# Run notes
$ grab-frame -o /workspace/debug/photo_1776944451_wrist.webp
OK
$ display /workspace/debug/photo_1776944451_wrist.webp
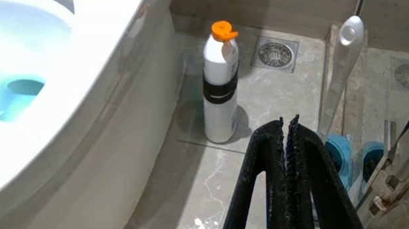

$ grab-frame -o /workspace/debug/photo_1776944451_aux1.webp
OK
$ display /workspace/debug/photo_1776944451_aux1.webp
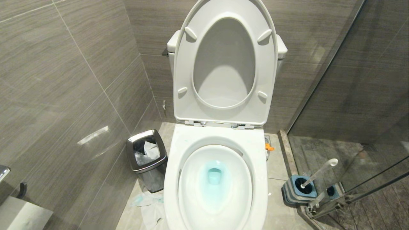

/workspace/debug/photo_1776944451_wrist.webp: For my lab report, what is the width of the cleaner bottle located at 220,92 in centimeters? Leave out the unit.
6.1
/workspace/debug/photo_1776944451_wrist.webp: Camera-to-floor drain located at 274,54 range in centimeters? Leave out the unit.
101.3
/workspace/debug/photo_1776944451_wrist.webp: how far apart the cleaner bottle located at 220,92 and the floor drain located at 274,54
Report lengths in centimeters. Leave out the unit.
32.8
